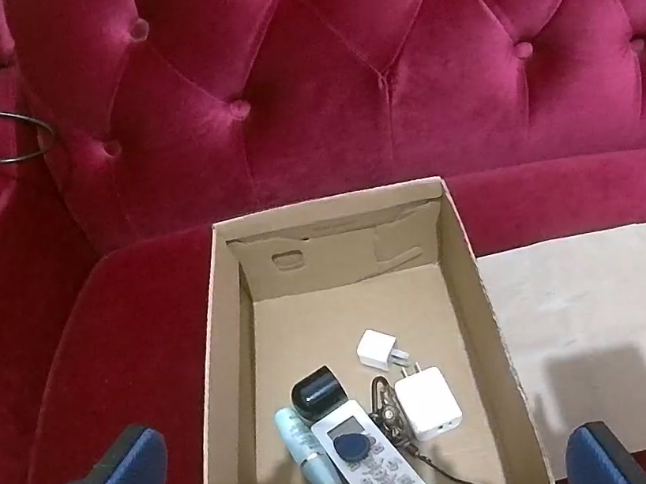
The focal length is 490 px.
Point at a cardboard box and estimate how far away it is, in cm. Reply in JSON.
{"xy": [223, 373], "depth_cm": 35.8}
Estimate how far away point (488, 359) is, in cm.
38.0
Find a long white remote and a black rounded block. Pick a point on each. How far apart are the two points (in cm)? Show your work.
Long white remote: at (378, 472), depth ≈ 36.3 cm
Black rounded block: at (317, 389), depth ≈ 40.2 cm
Difference in the image plane ≈ 7.8 cm
Depth difference = 40.2 - 36.3 = 3.9 cm
Distance = √(difference in the image plane² + depth difference²) = √(7.8² + 3.9²) = 8.7 cm
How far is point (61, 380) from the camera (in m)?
0.490
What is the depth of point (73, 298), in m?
0.580
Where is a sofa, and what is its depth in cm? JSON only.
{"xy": [370, 59], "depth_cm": 51.6}
